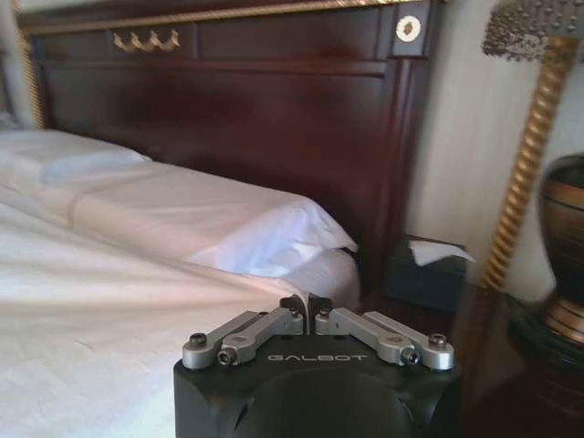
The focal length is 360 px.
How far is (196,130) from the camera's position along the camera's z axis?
113.1cm

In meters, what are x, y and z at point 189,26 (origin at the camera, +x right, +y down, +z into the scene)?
(-0.283, -0.561, 1.018)

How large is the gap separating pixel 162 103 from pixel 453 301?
3.465 feet

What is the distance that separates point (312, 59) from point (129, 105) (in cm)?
80.5

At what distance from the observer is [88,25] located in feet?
4.27

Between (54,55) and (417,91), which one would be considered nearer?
(417,91)

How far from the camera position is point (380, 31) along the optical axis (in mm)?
719

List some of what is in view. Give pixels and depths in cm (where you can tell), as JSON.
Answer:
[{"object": "tissue box", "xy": [430, 268], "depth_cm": 58.3}, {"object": "gold lamp stand", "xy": [519, 182]}, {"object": "bed", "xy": [109, 302]}, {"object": "dark headboard", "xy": [228, 90], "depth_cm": 100.4}]

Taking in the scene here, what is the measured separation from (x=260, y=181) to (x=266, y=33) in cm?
38.2

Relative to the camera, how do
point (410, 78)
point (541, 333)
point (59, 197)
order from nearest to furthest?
point (541, 333) < point (410, 78) < point (59, 197)

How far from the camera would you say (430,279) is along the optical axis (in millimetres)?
588

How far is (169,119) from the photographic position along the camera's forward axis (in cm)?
119.5

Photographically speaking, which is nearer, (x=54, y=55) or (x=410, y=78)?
(x=410, y=78)

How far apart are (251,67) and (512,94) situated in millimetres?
608

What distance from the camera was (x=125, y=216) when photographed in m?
0.72

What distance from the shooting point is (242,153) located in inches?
40.89

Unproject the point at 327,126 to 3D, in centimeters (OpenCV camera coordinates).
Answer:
(9.3, -22.6, 85.0)

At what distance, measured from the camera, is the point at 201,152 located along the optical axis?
1148 mm
